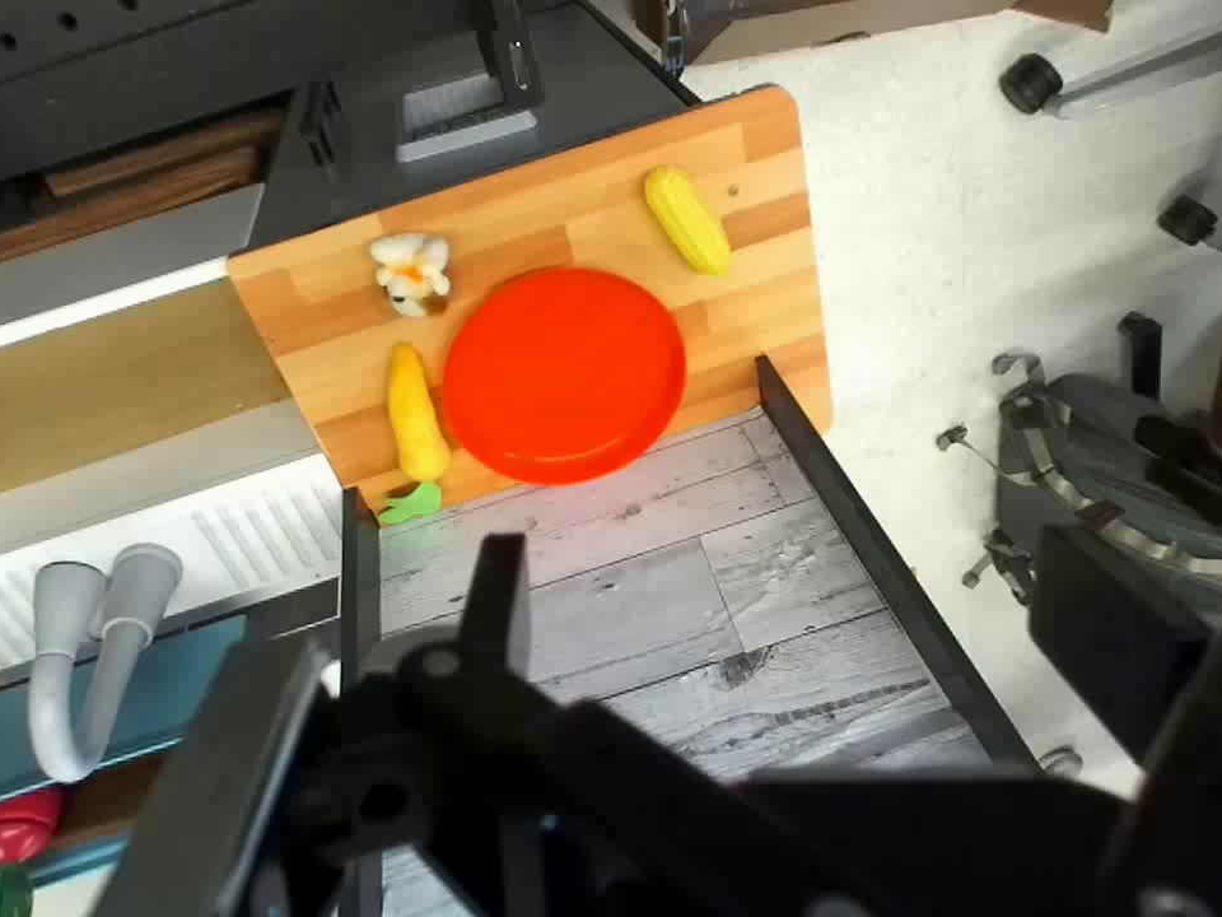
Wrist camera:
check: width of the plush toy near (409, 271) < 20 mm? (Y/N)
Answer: N.
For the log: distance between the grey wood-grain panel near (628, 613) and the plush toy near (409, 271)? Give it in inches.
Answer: 10.5
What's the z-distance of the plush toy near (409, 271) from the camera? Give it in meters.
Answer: 0.609
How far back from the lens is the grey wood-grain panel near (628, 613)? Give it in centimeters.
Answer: 61.7
